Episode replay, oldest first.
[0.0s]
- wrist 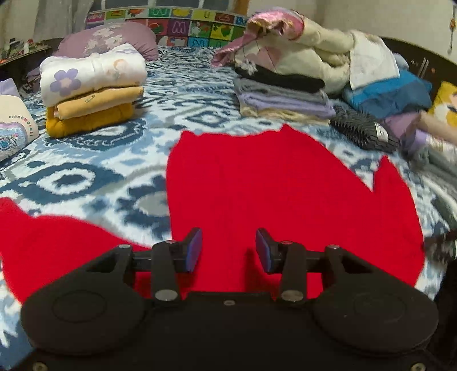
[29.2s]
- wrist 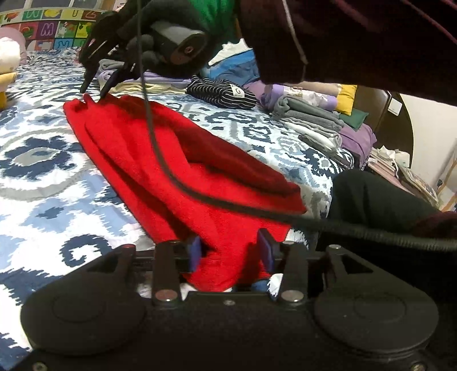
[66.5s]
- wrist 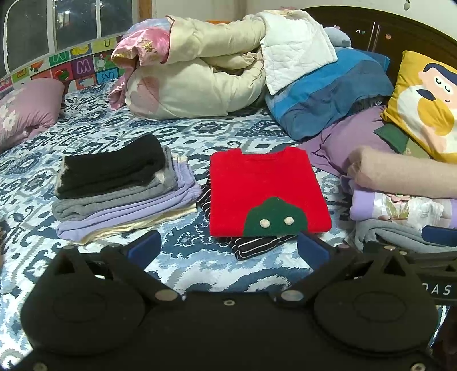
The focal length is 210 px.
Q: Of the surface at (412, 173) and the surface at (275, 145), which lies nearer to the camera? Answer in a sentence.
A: The surface at (412, 173) and the surface at (275, 145) differ in depth, and the closer of them is the surface at (412, 173).
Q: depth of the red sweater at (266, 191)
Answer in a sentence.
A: The camera sees the red sweater at (266, 191) at a depth of 0.348 meters.
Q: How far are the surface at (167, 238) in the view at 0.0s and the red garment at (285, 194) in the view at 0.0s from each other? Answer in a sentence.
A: The segment joining the surface at (167, 238) in the view at 0.0s and the red garment at (285, 194) in the view at 0.0s has a length of 0.153 meters.
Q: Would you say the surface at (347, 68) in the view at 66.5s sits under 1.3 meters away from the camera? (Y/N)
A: Y.
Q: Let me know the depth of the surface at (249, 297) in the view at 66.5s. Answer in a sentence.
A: The scene depth at the surface at (249, 297) in the view at 66.5s is 0.059 meters.
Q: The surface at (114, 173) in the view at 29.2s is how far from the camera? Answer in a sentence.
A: The surface at (114, 173) in the view at 29.2s appears at a camera distance of 0.175 meters.
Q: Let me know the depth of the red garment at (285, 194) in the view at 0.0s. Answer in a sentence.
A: From the lens, the red garment at (285, 194) in the view at 0.0s is about 0.264 meters away.
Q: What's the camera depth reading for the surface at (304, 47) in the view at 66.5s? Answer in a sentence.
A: From the lens, the surface at (304, 47) in the view at 66.5s is about 0.614 meters away.
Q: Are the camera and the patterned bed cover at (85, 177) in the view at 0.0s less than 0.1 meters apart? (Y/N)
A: N.
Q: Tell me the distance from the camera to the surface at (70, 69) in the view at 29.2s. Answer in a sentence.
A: Relative to the camera, the surface at (70, 69) in the view at 29.2s sits at a depth of 0.630 meters.
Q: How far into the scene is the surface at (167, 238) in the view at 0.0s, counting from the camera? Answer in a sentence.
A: The z-distance from the camera to the surface at (167, 238) in the view at 0.0s is 0.193 meters.
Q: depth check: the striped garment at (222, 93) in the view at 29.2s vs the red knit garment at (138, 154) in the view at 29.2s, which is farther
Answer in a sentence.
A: Between the striped garment at (222, 93) in the view at 29.2s and the red knit garment at (138, 154) in the view at 29.2s, the one lying at greater depth is the striped garment.
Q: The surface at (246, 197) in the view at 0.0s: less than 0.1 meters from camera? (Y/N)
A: N.
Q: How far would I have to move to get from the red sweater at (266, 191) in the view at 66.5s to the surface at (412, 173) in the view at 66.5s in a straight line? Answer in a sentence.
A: The distance separating the red sweater at (266, 191) in the view at 66.5s and the surface at (412, 173) in the view at 66.5s is roughly 0.245 meters.
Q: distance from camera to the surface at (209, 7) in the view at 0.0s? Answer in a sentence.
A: The photo places the surface at (209, 7) in the view at 0.0s at a depth of 1.248 meters.
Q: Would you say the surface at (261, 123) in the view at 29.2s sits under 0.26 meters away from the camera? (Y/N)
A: N.
